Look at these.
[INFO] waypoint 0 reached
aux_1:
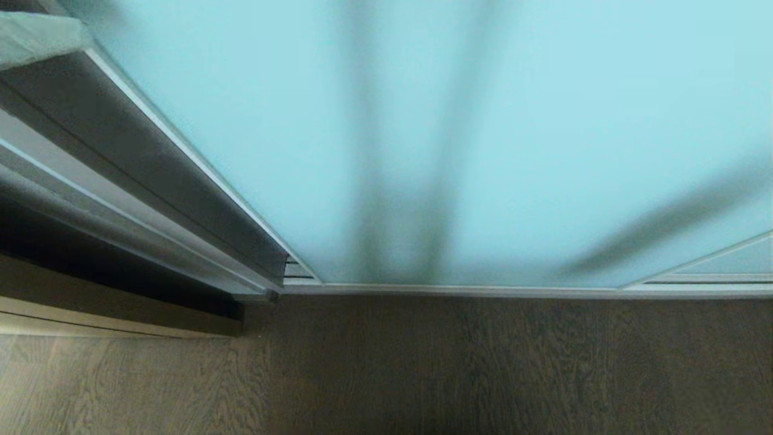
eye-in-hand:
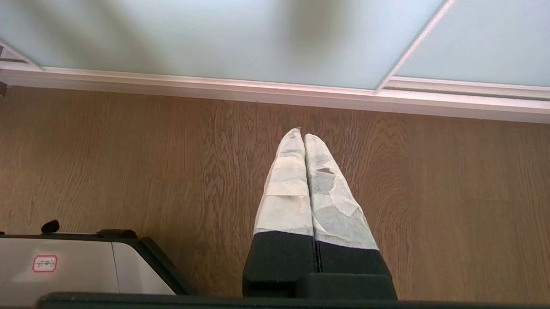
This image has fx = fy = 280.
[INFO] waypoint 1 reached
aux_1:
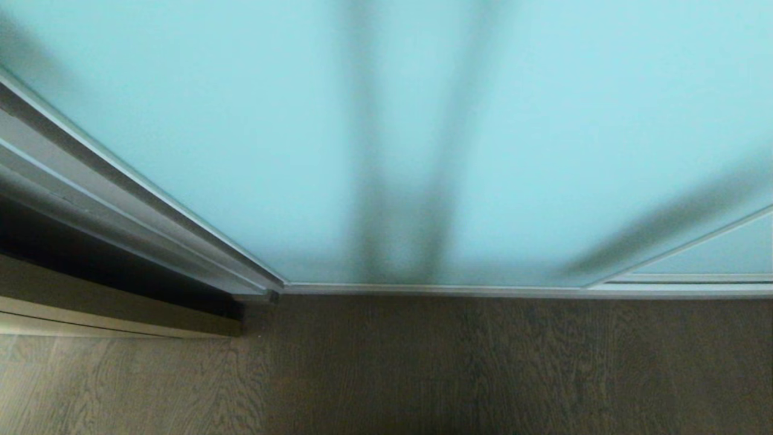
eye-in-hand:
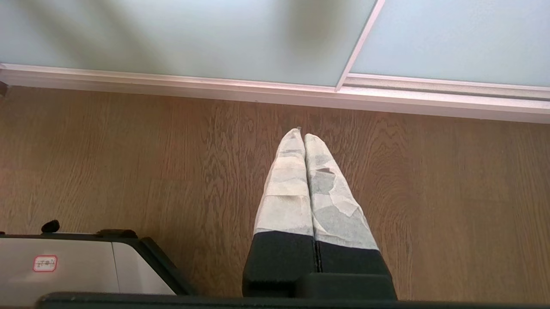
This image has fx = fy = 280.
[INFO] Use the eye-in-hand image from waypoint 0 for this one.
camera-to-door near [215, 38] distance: 0.52 metres
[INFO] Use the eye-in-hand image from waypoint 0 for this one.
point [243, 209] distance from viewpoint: 0.70 metres
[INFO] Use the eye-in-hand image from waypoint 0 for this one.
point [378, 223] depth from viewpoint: 0.71 metres
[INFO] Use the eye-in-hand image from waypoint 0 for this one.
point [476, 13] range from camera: 0.42 metres
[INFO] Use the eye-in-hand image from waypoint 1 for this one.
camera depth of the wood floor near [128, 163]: 0.71 metres
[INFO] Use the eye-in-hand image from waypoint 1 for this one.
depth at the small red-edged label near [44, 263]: 0.41 metres
